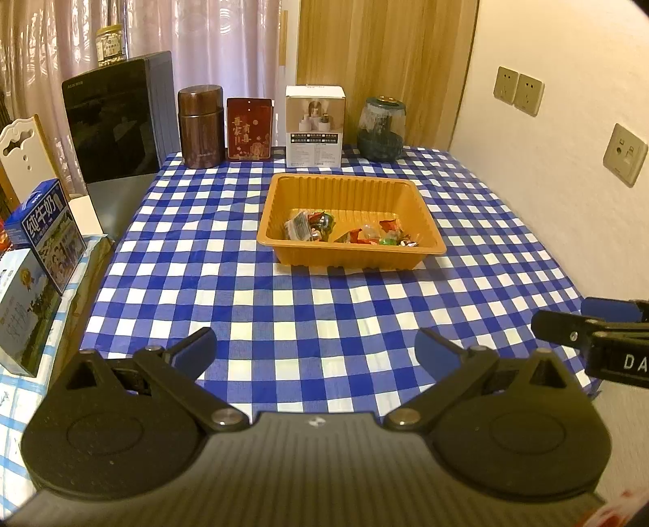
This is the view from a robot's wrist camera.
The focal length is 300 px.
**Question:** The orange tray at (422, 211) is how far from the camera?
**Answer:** 48.9 cm

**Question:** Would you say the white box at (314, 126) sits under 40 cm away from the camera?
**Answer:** No

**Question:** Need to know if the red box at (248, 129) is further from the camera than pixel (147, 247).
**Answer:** Yes

